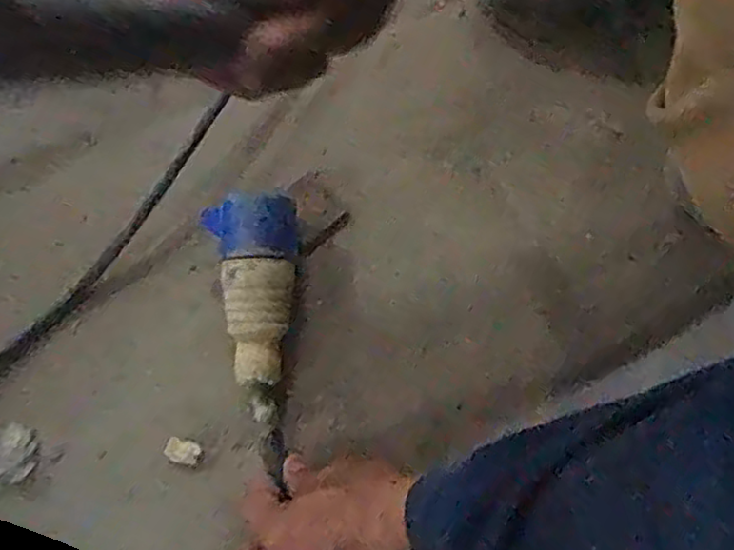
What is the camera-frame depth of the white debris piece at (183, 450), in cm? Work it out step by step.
Edges: (164, 448), (203, 456)
Physical size across the view: about 2.6 cm
Size in the image = sqrt((203 - 164)^2 + (456 - 448)^2) = 40 px
Focal length: about 670 px
Distance = focal length * physical size / size in the image = 670 * 2.6 / 40 = 43.5 cm
